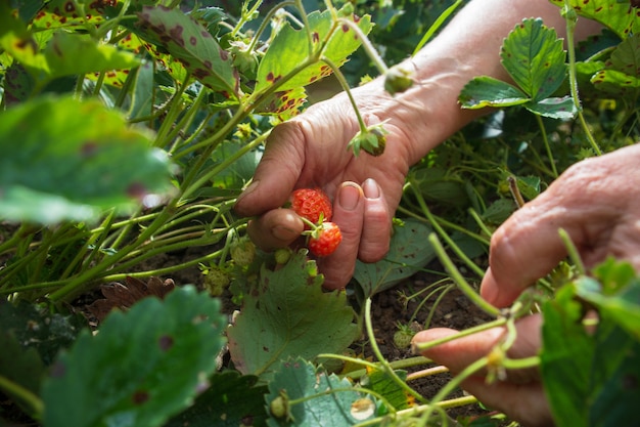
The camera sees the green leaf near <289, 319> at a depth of 0.491 m.
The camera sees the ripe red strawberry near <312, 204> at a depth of 0.516 m.
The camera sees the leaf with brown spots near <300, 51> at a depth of 0.454 m.
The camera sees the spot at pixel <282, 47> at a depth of 0.451 m.
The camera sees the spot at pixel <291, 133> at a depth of 0.522 m.
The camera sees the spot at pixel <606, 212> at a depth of 0.403 m.
